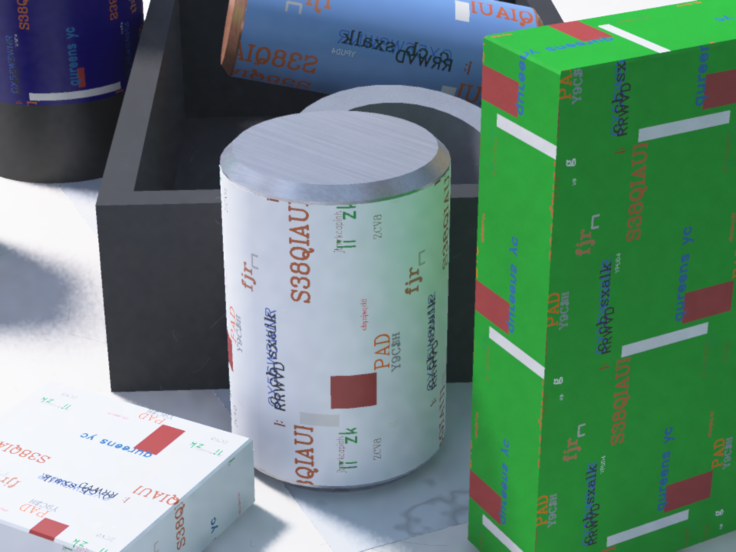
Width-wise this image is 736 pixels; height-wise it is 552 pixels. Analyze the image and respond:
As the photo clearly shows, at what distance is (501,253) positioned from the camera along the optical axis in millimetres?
438

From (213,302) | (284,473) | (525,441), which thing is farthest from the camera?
(213,302)

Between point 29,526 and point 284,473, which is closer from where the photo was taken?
point 29,526

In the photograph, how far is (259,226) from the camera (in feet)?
1.579

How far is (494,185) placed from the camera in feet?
1.422

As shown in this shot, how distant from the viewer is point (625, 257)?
1.407ft

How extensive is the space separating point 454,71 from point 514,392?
247mm

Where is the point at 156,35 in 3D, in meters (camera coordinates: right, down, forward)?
(-0.099, -0.112, 0.727)

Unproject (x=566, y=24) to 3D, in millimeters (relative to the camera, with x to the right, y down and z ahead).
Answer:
(55, -69, 431)

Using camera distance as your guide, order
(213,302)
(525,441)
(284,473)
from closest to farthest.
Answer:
(525,441) < (284,473) < (213,302)

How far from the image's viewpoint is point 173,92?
0.759 metres

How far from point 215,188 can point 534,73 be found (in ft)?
1.192

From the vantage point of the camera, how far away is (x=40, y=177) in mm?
761

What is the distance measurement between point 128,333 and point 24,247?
147 mm

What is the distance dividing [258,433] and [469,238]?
107 mm

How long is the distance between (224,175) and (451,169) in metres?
0.180

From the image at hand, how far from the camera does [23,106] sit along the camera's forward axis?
746mm

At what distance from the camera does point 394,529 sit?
1.639 feet

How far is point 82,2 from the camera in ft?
2.391

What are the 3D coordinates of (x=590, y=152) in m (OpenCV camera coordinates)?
(0.058, -0.032, 0.408)

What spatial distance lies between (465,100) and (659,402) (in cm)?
24.6
